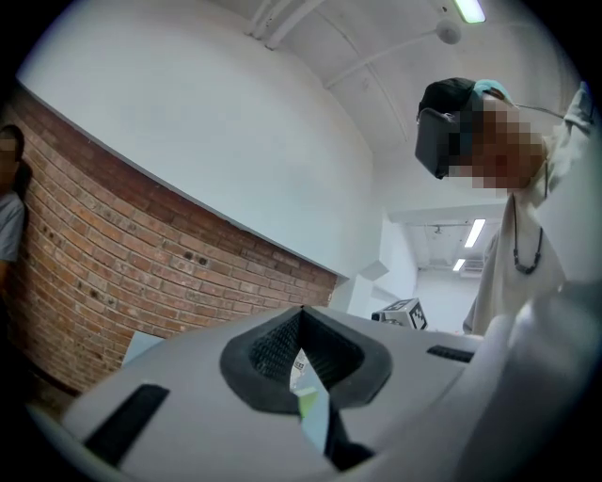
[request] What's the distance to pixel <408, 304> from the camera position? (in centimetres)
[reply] 22.0 cm
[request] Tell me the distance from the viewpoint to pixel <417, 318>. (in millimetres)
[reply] 196 mm
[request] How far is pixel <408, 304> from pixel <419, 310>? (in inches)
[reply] 1.0 in
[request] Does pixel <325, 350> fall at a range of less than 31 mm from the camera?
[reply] No
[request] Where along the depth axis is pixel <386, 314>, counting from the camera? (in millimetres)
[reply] 230 mm
